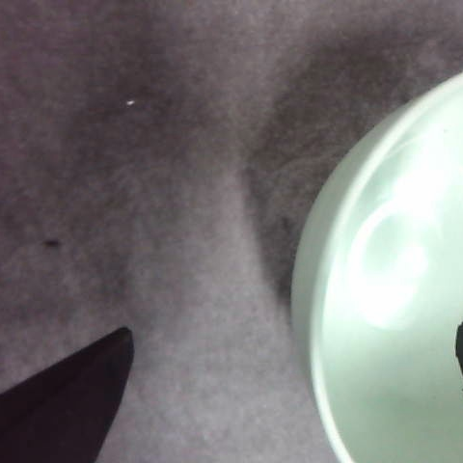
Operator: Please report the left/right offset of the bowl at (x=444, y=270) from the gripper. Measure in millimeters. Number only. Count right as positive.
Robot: 58
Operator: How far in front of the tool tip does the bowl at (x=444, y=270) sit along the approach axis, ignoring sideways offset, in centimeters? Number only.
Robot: 5.4
